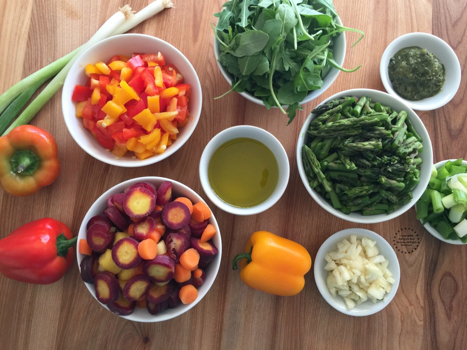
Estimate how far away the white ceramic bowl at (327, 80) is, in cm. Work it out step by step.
Edge pixels: (217, 67), (346, 48)
Physical size ≈ 14.0 cm
Size in pixels = sqrt((346 - 217)^2 + (67 - 48)^2) = 130 px
Focal length ≈ 370 px
Depth = focal length * physical size / size in pixels = 370 * 14.0 / 130 = 39.8 cm
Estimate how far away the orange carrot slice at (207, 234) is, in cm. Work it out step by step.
Edge pixels: (213, 225), (201, 242)
Physical size ≈ 2.1 cm
Size in pixels = sqrt((213 - 201)^2 + (242 - 225)^2) = 21 px
Depth = focal length * physical size / size in pixels = 370 * 2.1 / 21 = 37.0 cm
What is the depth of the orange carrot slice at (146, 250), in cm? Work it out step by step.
Edge pixels: (148, 238), (148, 260)
Physical size ≈ 2.1 cm
Size in pixels = 260 - 238 = 22 px
Depth = focal length * physical size / size in pixels = 370 * 2.1 / 22 = 35.3 cm
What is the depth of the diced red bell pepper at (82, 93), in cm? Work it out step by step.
Edge pixels: (72, 93), (91, 93)
Physical size ≈ 2.0 cm
Size in pixels = 91 - 72 = 19 px
Depth = focal length * physical size / size in pixels = 370 * 2.0 / 19 = 38.9 cm
